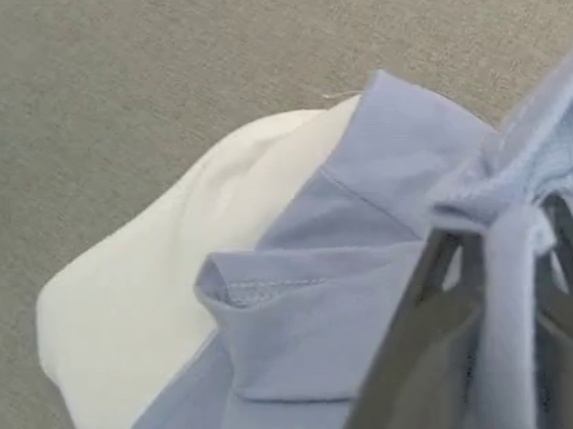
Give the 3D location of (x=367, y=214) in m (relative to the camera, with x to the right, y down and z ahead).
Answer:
(0.031, 0.000, 0.257)

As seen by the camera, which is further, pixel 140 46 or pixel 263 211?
pixel 140 46

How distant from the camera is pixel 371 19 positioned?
1.121ft

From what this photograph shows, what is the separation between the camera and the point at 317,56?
0.34 metres

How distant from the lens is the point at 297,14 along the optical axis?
354 mm

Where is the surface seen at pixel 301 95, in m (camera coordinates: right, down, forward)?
(0.008, -0.057, 0.328)

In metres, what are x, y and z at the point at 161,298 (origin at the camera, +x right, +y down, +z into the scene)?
(-0.046, 0.032, 0.294)

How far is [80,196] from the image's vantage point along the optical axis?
337 millimetres

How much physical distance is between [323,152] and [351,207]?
3.9cm

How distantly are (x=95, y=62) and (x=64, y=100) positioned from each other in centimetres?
2.5

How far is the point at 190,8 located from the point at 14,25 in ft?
0.31

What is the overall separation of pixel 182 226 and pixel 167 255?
0.042 ft

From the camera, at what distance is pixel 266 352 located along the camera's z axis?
0.25m

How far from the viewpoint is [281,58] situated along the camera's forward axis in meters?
0.34

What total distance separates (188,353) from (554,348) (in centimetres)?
22.3

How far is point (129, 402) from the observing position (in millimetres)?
280

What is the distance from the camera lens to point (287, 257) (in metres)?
0.26

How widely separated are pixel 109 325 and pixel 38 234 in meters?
0.07

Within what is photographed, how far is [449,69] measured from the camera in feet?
1.04
